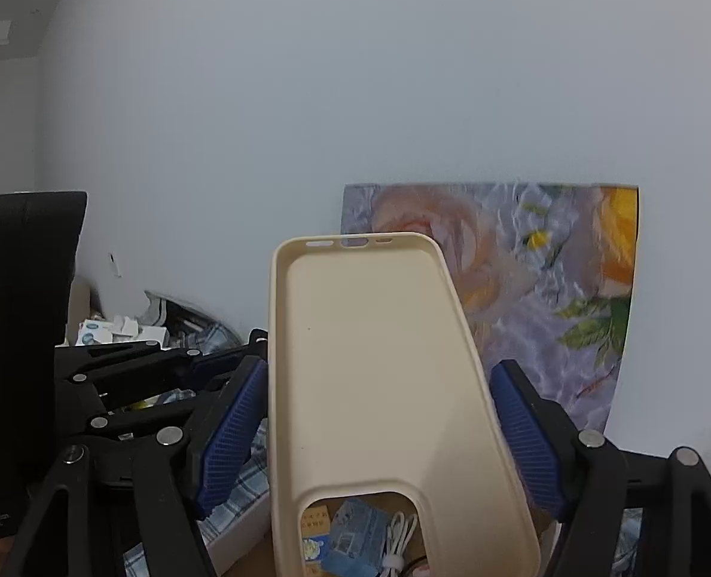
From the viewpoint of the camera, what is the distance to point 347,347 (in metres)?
0.124

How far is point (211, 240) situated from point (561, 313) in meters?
0.520

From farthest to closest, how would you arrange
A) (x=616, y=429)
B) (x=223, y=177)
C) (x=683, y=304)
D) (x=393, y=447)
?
(x=223, y=177) > (x=616, y=429) > (x=683, y=304) > (x=393, y=447)

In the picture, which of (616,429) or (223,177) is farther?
(223,177)

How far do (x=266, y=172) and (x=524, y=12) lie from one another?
365 mm

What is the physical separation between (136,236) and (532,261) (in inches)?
32.88

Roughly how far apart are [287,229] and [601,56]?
0.408m

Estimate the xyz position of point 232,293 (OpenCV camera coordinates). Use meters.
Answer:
(-0.202, 0.010, 0.580)

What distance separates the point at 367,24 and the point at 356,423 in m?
0.392

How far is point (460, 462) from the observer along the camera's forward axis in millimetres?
98

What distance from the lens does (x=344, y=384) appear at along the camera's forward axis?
4.54 inches

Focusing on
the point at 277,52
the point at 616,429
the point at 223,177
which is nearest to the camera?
the point at 616,429

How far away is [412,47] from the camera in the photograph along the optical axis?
1.010 feet

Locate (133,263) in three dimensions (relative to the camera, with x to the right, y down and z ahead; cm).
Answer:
(-56.8, -5.6, 81.3)

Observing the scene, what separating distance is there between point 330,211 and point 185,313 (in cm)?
33.9

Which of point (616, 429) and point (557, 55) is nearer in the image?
point (557, 55)

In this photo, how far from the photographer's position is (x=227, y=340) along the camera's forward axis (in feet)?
1.742

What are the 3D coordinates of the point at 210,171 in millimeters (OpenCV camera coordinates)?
(-232, -182, 533)

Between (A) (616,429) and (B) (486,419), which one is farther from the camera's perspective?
(A) (616,429)

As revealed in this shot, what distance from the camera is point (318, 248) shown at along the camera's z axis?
15.0 cm

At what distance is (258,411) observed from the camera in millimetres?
103

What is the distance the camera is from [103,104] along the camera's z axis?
763mm

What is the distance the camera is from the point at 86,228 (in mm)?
1030
